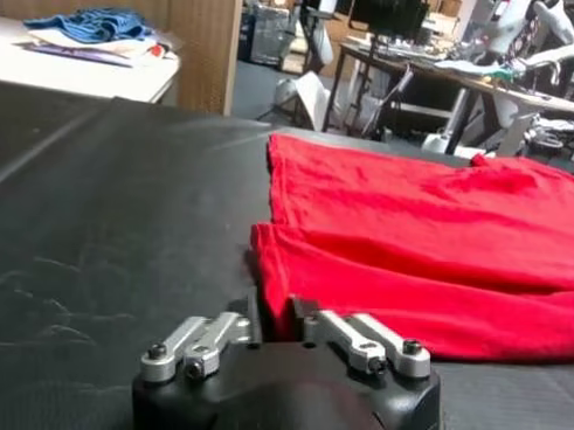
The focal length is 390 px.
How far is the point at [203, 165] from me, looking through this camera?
It's about 15.2 in away.
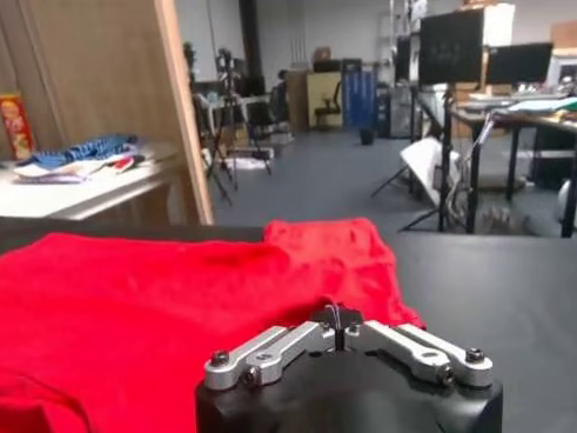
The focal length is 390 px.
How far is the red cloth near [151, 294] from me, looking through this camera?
It's about 15.3 in away.
